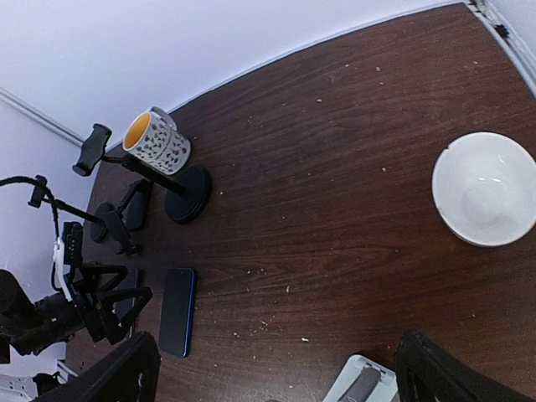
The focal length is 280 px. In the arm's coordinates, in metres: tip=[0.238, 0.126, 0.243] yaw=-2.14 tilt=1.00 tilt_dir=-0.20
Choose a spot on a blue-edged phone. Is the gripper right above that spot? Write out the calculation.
Blue-edged phone: at (179, 291)
Where the gripper would land: (382, 334)
Error right in the image: about -0.306 m
Error up in the image: about 0.076 m
Image right, in the arm's axes = (cos(yaw), sin(yaw)) = (cos(-2.14), sin(-2.14)) = (-0.539, -0.842)
Image up, in the arm's axes = (-sin(yaw), cos(yaw)) = (0.842, -0.539)
Move = error right * image right + error up * image up = -0.306 * (-0.539, -0.842) + 0.076 * (0.842, -0.539) = (0.229, 0.217) m
Goal = tip + move = (0.238, 0.126) + (0.229, 0.217) = (0.467, 0.343) m
Length of the move = sqrt(0.229^2 + 0.217^2) = 0.315 m
Lined up (within 0.02 m)? 0.315 >= 0.02, so no
